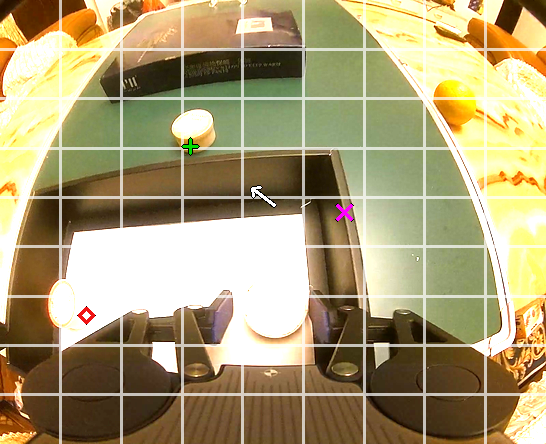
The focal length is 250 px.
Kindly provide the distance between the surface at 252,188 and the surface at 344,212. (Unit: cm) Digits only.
7.7
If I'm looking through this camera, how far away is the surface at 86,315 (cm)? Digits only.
16.1
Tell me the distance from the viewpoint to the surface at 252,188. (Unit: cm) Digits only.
18.9
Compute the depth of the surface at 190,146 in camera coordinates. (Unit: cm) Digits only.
22.5
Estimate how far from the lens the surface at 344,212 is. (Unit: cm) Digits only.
14.1
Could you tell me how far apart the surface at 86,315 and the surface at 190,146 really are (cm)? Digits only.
18.0
